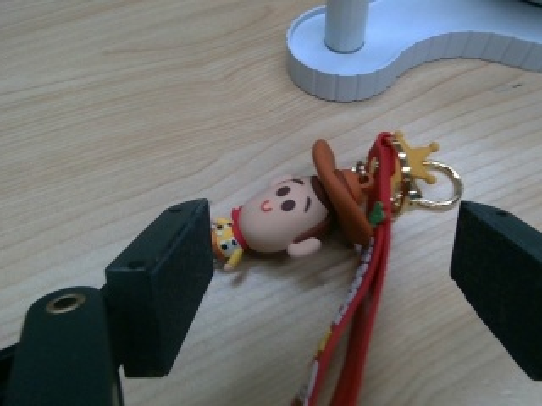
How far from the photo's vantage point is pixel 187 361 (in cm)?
12.5

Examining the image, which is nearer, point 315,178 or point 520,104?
point 315,178

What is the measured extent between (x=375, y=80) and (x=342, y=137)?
33 millimetres

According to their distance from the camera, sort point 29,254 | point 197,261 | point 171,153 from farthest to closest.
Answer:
point 171,153
point 29,254
point 197,261

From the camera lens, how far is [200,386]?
12.1 centimetres

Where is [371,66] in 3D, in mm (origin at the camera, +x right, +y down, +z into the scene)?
(48, -64, 170)

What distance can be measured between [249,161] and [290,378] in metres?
0.090

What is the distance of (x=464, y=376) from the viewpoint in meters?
0.116

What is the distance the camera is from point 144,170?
0.167 metres

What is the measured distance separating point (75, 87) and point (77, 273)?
0.343 ft

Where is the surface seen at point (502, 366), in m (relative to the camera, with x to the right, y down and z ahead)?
(0.077, 0.055, 0.117)

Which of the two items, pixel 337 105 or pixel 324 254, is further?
pixel 337 105

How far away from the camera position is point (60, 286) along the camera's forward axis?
14.2 centimetres

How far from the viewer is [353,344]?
12.1 cm

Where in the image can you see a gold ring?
[434,183]

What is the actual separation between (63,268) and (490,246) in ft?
0.477

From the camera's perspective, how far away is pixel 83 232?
0.502ft

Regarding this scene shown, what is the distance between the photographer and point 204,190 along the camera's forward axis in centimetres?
16.0
